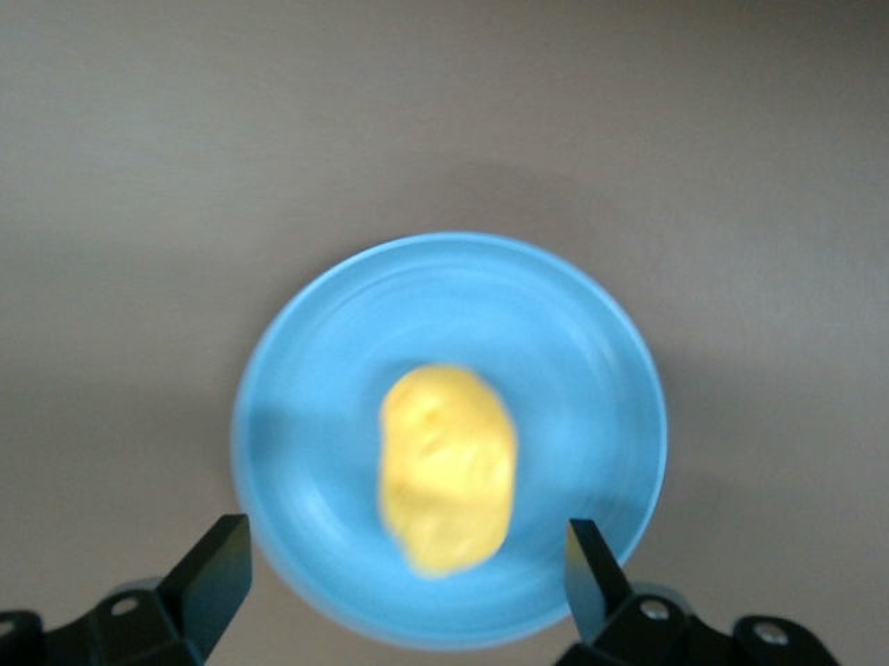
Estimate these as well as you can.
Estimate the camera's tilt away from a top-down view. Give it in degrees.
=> 5 degrees
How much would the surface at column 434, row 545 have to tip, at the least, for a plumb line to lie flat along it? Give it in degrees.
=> 76 degrees
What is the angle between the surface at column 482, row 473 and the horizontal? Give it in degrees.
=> 19 degrees
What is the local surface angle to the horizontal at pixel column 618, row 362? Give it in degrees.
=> 15 degrees
